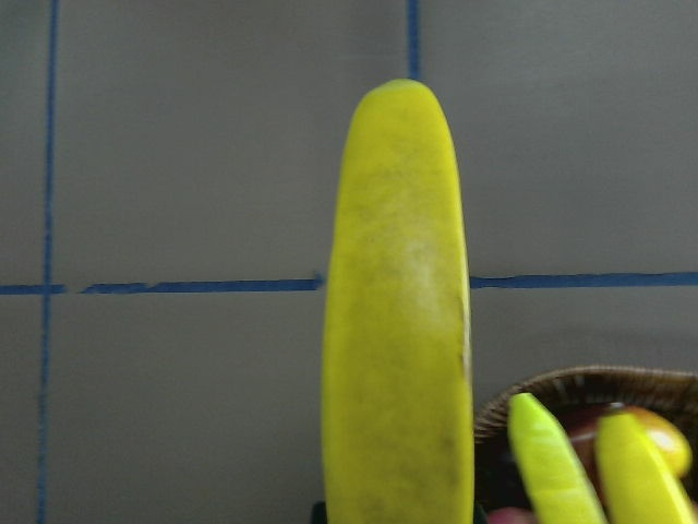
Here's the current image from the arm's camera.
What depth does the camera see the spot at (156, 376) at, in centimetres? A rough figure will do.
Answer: around 49 centimetres
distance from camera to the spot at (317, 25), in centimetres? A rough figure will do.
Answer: around 47 centimetres
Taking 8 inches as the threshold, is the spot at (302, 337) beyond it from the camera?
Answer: yes
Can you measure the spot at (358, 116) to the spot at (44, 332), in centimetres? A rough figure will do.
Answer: around 51 centimetres
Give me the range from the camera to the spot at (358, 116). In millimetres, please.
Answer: around 154 millimetres
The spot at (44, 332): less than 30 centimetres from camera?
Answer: no
